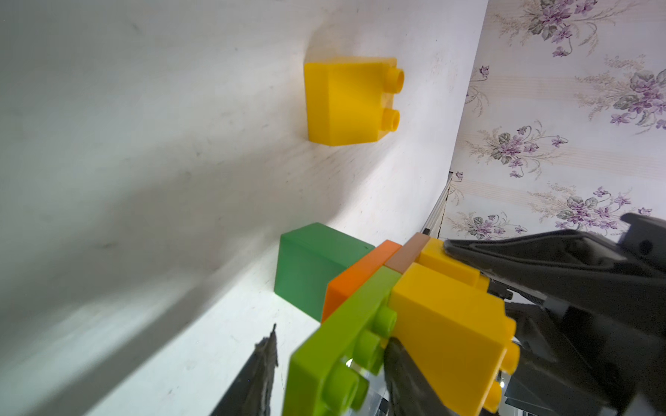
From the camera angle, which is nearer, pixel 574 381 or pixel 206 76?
pixel 206 76

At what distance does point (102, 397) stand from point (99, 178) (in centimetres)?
6.3

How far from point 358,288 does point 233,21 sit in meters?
0.091

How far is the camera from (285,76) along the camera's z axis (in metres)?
0.097

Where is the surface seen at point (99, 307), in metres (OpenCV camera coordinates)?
(-0.062, 0.025, 0.066)

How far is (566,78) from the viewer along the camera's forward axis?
0.480 metres

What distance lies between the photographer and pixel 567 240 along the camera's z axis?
15.6cm

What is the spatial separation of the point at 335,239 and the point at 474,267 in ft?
0.255

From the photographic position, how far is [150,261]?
74 mm

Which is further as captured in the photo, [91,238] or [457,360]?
[457,360]

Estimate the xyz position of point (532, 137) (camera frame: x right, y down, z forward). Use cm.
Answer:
(43.1, -14.3, 55.0)

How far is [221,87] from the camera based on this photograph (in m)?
0.076

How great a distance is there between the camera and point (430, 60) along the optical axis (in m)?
0.249

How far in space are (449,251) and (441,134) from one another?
0.305 m

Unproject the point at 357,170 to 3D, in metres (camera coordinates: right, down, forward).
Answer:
(0.017, -0.024, 0.175)

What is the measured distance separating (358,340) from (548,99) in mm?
648

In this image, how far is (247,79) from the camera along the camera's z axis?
0.083 m

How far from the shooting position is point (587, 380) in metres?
0.129

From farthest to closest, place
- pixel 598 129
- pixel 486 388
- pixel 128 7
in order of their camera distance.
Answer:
pixel 598 129
pixel 486 388
pixel 128 7

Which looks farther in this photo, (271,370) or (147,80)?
(271,370)

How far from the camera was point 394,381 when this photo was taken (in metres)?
0.081

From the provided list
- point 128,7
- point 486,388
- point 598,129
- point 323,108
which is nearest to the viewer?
point 128,7

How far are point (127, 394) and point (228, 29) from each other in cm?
11.1
